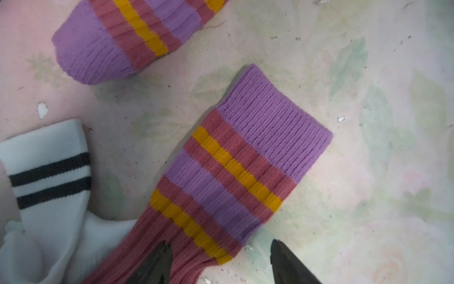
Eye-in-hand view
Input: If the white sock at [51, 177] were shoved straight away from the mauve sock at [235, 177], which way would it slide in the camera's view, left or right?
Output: left
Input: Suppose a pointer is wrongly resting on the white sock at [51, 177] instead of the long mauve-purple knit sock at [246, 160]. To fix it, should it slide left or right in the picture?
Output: right
